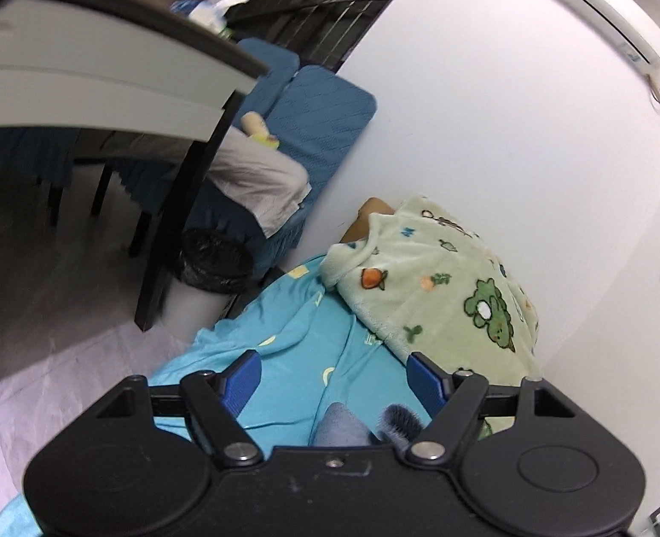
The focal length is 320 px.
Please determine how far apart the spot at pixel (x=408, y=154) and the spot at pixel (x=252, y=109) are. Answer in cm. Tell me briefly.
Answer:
Going straight from the spot at pixel (x=408, y=154) to the spot at pixel (x=252, y=109) covers 60.4 centimetres.
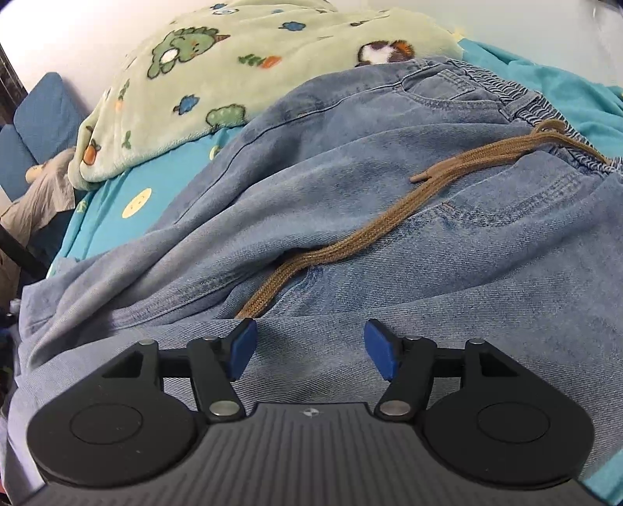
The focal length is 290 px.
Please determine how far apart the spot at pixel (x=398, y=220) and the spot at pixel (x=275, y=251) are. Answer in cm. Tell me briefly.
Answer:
Going straight from the spot at pixel (x=398, y=220) to the spot at pixel (x=275, y=251) covers 7.5 centimetres.
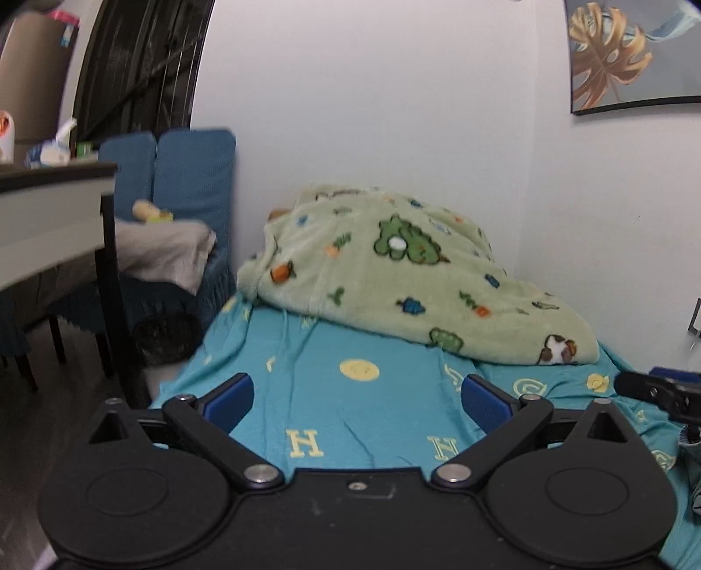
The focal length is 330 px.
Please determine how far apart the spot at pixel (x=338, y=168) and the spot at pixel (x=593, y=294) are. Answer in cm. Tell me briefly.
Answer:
Going straight from the spot at pixel (x=338, y=168) to the spot at pixel (x=593, y=294) covers 101.6 centimetres.
